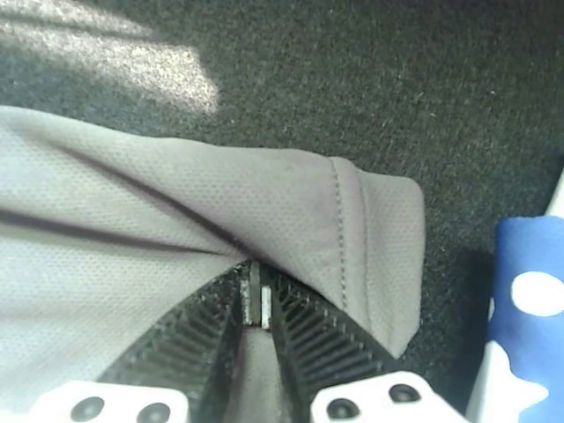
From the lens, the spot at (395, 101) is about 131 millimeters away.
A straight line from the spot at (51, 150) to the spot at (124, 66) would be 35 millimeters long.
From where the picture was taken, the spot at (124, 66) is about 129 millimeters away.
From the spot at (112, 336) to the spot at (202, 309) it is 40 millimeters.
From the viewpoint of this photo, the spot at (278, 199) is 128 millimeters away.
